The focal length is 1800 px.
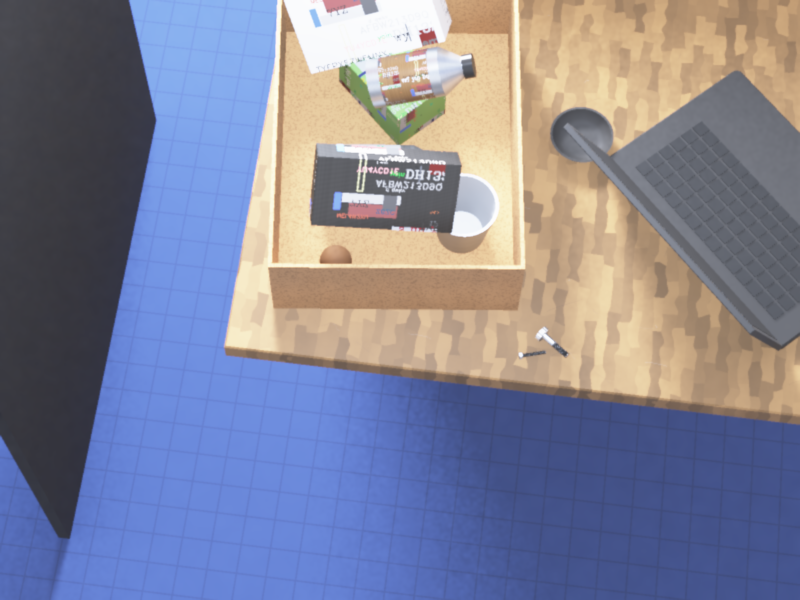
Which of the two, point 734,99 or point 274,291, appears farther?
point 734,99

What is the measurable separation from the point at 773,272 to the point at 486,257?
354 mm

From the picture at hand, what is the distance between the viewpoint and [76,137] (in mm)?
2743

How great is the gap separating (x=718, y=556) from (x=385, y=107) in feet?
3.878

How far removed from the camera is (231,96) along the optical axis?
3397mm

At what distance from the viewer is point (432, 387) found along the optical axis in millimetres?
3161

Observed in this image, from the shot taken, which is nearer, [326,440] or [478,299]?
[478,299]

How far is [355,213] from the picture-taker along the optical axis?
211.9 cm

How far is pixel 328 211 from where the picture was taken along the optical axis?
2114mm

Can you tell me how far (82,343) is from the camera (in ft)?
9.705

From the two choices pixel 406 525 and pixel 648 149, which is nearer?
pixel 648 149

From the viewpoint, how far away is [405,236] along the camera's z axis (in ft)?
7.366

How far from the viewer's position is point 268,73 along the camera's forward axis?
341.8 cm

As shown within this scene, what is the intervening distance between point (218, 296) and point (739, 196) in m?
1.231

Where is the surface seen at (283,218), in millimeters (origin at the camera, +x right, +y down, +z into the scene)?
(-146, -102, 2254)

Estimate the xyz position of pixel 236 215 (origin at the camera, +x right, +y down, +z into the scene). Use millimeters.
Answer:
(-299, -155, 3295)

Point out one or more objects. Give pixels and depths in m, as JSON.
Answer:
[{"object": "box", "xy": [384, 188], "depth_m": 2.106}, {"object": "laptop", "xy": [723, 199], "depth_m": 2.260}]

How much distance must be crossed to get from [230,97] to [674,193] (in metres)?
1.337
